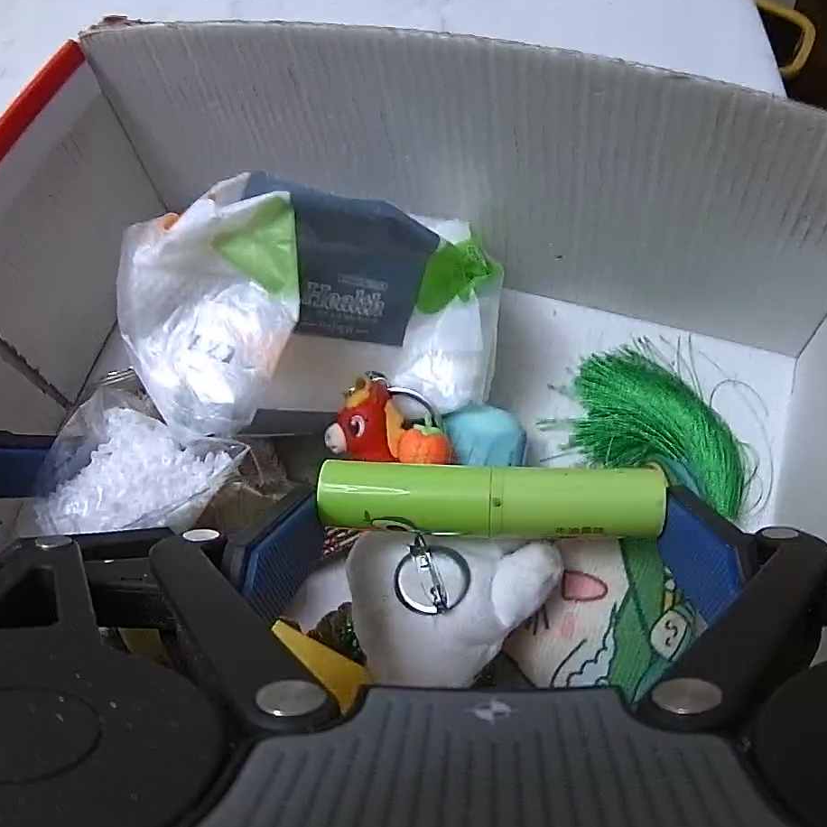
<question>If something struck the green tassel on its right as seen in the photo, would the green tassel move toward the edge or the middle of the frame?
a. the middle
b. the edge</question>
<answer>a</answer>
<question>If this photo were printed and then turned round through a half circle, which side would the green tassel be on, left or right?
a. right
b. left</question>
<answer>b</answer>
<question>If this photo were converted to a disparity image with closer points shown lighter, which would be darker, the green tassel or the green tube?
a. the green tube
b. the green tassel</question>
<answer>b</answer>
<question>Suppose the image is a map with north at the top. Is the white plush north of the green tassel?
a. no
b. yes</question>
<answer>a</answer>
